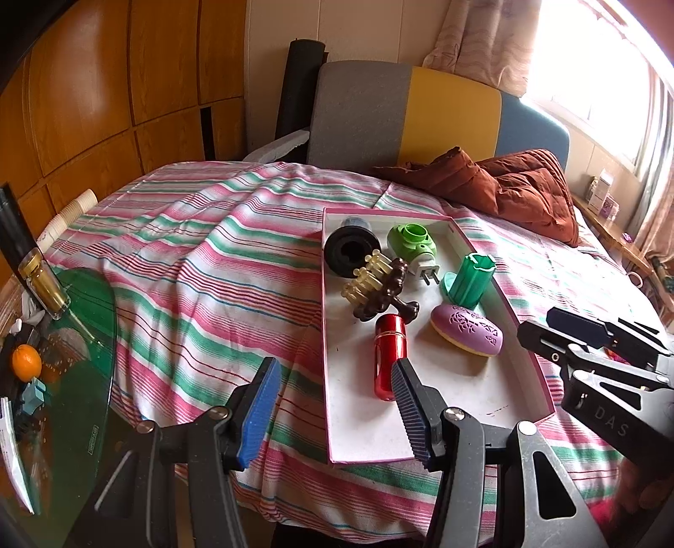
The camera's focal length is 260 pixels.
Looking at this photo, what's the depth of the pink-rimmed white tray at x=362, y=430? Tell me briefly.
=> Maybe 16.8 cm.
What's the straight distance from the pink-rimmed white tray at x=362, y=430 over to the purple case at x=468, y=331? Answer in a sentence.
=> I'd say 12.1 cm.
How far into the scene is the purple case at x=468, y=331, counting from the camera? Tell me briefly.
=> Depth: 20.1 cm.
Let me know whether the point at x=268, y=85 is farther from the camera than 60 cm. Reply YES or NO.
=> YES
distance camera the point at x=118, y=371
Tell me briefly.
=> Somewhere near 17.8 cm.
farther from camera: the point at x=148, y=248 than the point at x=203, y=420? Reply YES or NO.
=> YES
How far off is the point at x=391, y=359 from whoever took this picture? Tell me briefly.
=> About 18.6 cm from the camera.
